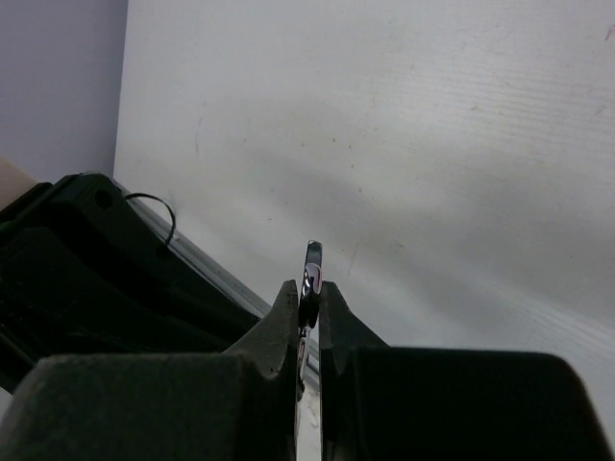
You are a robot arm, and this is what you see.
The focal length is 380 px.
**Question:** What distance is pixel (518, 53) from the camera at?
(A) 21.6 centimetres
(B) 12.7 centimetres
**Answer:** A

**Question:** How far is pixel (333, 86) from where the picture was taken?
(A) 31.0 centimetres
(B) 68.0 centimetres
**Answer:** A

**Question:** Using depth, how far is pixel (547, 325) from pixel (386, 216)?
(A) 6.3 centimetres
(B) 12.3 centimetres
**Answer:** B

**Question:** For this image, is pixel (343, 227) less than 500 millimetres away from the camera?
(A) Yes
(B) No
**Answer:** A

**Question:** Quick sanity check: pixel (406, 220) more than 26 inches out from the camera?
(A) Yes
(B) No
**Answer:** B

